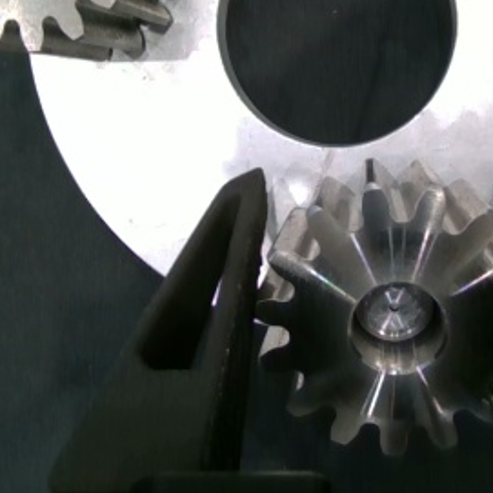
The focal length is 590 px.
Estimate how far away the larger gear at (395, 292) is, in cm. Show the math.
Actual size ≈ 4.8 cm
Edges: (395, 179), (395, 453)
Size in the image = 453 − 179 = 274 px
Depth = focal length × actual size ÷ size in the image = 590 × 4.8 ÷ 274 = 10.3 cm
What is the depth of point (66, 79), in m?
0.129
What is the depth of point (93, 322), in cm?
15.1
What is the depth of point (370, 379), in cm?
10.0
